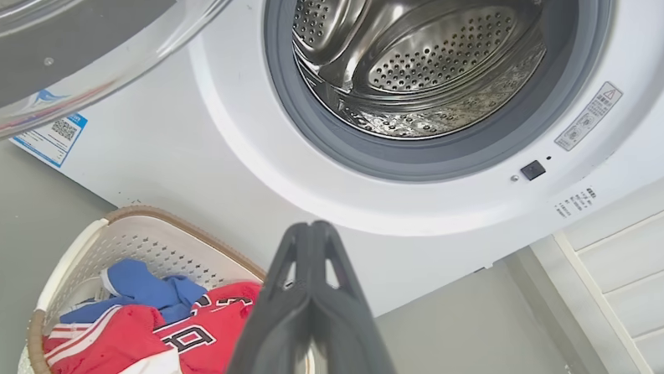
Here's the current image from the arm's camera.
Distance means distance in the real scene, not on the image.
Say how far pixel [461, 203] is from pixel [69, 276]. I'd say 0.463 m.
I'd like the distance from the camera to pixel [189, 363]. Close to 0.455 m.
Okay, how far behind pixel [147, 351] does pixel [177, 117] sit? 0.065 m behind.
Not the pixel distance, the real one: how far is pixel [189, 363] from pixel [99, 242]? Approximately 0.170 m.
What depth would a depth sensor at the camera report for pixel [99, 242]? The camera is 0.453 m from pixel [99, 242].
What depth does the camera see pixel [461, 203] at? 0.551 m from the camera.
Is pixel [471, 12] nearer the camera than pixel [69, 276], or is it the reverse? Looks like pixel [69, 276].
